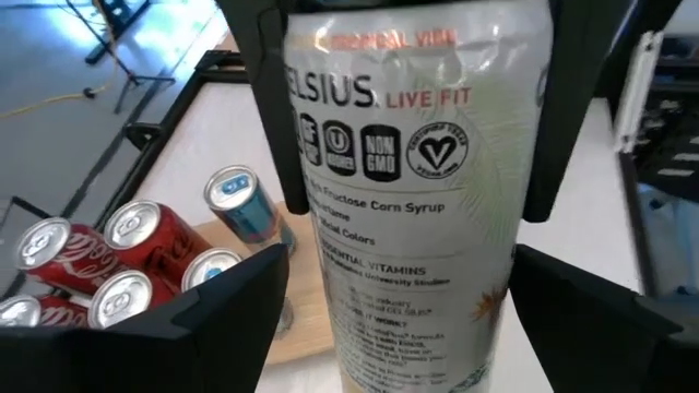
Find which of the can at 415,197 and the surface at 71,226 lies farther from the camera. the surface at 71,226
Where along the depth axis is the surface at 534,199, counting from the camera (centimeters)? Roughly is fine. 8 centimeters
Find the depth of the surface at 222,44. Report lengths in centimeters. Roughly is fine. 76 centimeters
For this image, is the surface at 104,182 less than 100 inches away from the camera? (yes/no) yes
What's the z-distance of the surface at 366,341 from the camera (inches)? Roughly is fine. 4 inches
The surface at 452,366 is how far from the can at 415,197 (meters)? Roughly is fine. 0.05 meters
